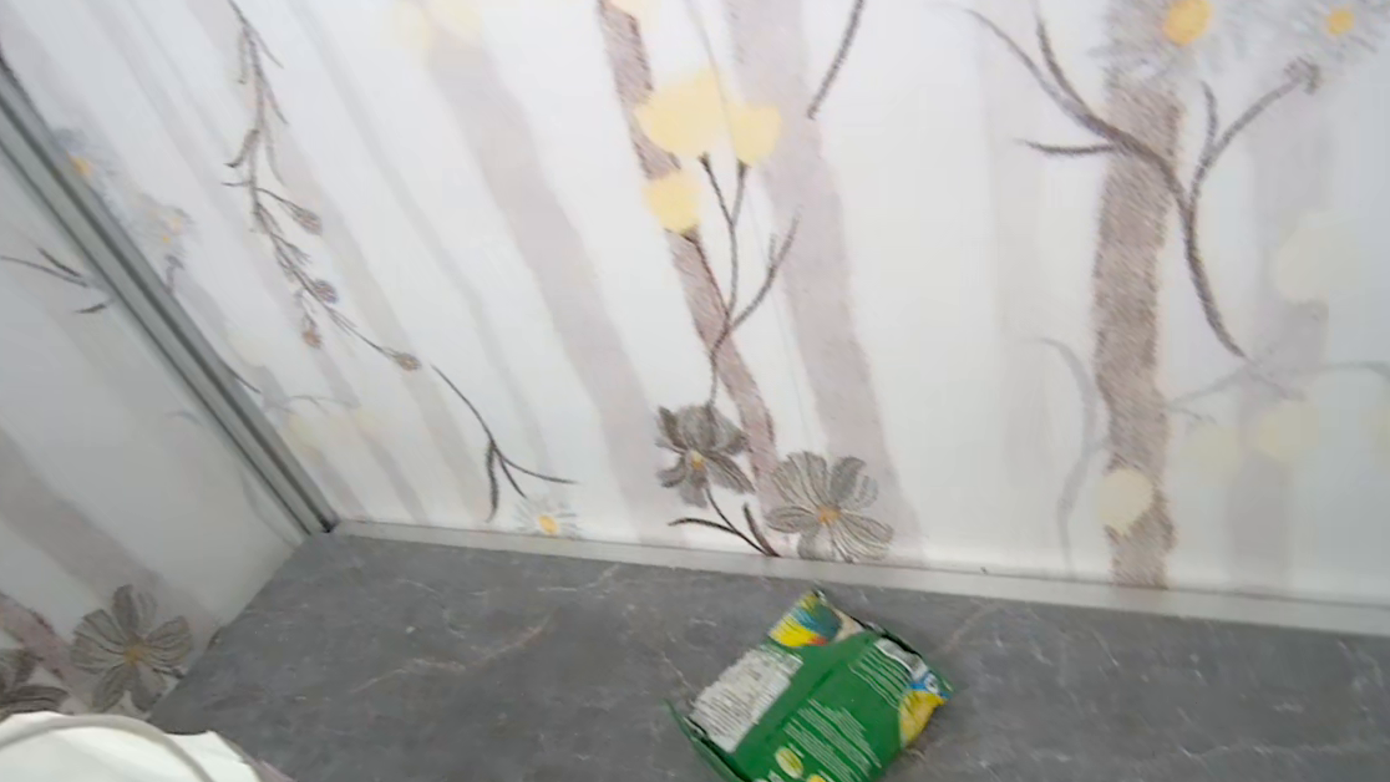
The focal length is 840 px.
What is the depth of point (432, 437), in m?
0.78
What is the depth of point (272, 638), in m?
0.79
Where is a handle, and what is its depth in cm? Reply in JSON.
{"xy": [13, 731], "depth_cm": 35.2}
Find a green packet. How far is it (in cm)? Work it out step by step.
Location: (818, 706)
Endpoints: (750, 650), (880, 774)
Size in the image = √((880 - 750)² + (774 - 650)²) = 180 px
Physical size ≈ 10.9 cm
Distance = focal length · physical size / size in the image = 840 · 10.9 / 180 = 50.9 cm
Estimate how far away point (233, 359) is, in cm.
81.6
